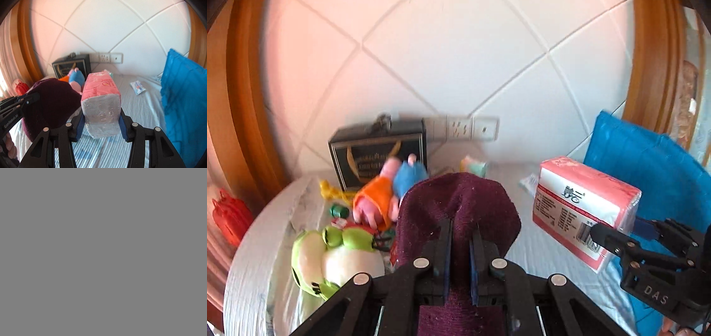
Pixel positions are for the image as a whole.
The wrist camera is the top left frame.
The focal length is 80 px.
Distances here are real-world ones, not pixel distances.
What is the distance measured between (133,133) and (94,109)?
5.3 centimetres

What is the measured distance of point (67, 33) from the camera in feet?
1.527

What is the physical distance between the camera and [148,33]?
0.371m

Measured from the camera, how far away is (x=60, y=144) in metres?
0.045

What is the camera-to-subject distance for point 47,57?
0.623 meters

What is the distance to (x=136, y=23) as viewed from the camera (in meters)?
0.352

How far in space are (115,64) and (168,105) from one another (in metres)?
0.458

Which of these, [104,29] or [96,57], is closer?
[104,29]

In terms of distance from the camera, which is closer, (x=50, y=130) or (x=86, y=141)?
(x=50, y=130)

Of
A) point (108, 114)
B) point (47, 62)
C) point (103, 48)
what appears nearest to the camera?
point (108, 114)

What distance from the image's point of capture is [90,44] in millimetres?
509

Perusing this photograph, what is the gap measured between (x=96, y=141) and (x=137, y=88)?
37.3 centimetres

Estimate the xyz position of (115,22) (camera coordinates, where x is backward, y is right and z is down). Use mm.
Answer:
(-375, 90, -424)

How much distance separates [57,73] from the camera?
539 mm

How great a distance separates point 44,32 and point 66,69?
1.575 ft

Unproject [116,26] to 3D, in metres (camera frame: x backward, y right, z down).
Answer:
(-0.397, 0.094, -0.398)

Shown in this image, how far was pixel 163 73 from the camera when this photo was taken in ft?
1.020
